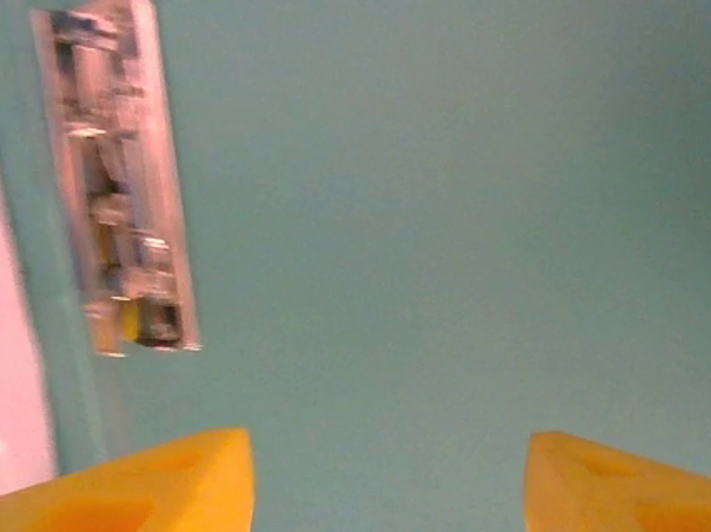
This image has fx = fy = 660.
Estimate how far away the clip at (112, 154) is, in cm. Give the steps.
Real span: about 10.0 cm
Endpoints: (91, 1), (140, 344)
Span in pixels = sqrt((140 - 91)^2 + (344 - 1)^2) = 346 px
Depth = focal length * real span / span in pixels = 660 * 10.0 / 346 = 19.1 cm
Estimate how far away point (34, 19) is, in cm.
19.1
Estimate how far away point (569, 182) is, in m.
0.134
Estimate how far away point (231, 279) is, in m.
0.178
